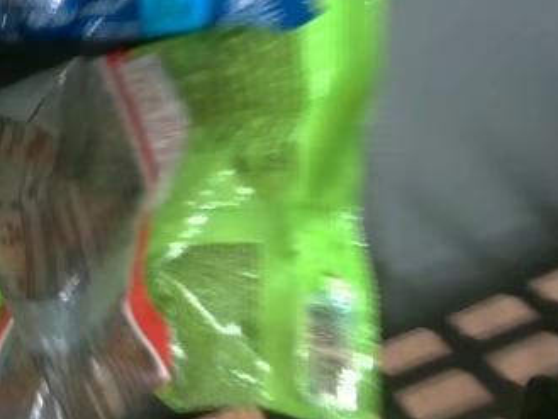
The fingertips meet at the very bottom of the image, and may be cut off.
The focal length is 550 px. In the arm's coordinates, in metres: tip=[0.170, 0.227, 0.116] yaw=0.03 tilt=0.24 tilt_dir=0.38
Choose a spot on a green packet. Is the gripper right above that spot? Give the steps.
Green packet: pixel (262, 292)
Going straight down, the gripper lands at: (154, 225)
Error right in the picture ~ 0.033 m
Error up in the picture ~ -0.023 m
Picture right, in the arm's axes = (cos(yaw), sin(yaw)) = (cos(0.03), sin(0.03)) = (1.000, 0.030)
Picture up, in the arm's axes = (-sin(yaw), cos(yaw)) = (-0.030, 1.000)
Move = error right * picture right + error up * picture up = 0.033 * (1.000, 0.030) + (-0.023) * (-0.030, 1.000) = (0.034, -0.022) m
New position = tip + move = (0.170, 0.227) + (0.034, -0.022) = (0.204, 0.205) m
Length of the move = sqrt(0.034**2 + (-0.022)**2) = 0.040 m
Lined up (within 0.02 m)? 0.040 >= 0.02, so no
